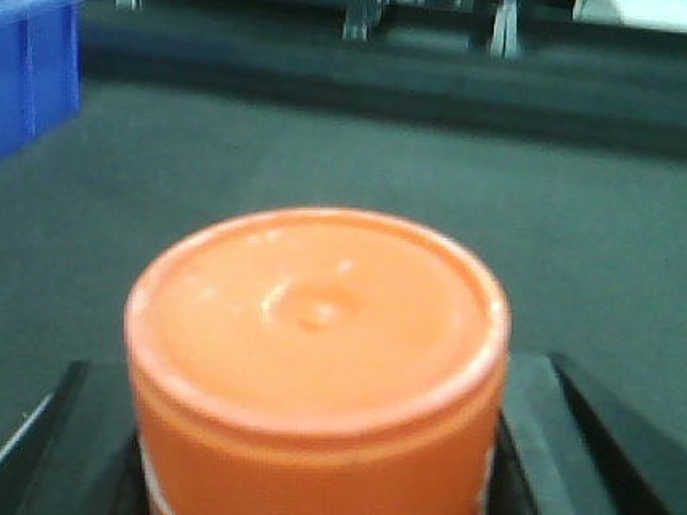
Question: Could you estimate how far pixel <189, 126> is from the camera? I need it in cm. Tell me briefly.
Answer: About 100.3 centimetres.

Question: Pixel <192, 404> and pixel <520, 97>: which is further from the camera? Tell me briefly.
Answer: Probably pixel <520, 97>.

Question: What distance is pixel <329, 71> from the camera at? I need it in cm. Tell me briefly.
Answer: 108.4 centimetres from the camera.

